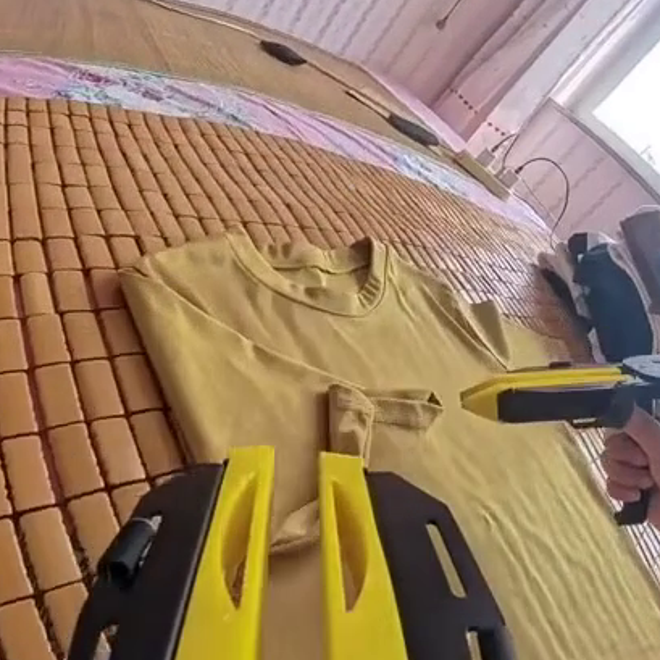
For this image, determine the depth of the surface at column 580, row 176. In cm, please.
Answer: 176.3
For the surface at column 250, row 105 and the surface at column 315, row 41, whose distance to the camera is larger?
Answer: surface at column 315, row 41
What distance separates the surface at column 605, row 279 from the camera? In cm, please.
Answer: 74.6
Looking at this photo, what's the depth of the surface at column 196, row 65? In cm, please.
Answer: 76.6
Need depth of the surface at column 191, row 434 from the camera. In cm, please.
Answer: 23.9
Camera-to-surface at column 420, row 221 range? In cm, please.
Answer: 70.0
